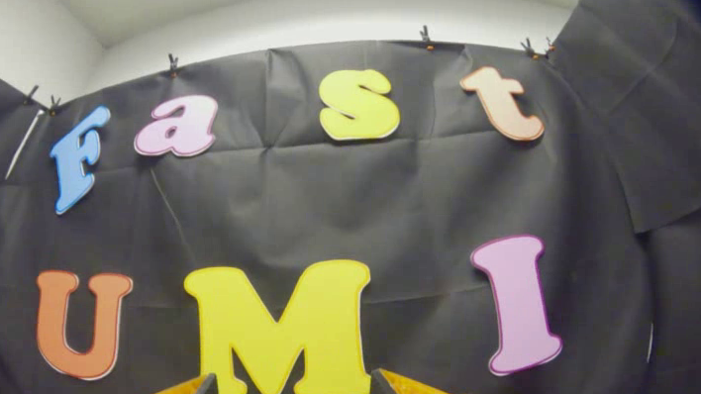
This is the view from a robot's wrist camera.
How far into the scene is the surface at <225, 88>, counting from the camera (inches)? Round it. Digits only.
31
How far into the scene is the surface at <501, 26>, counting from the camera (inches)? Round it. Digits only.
53
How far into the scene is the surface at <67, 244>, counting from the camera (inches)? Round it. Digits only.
21
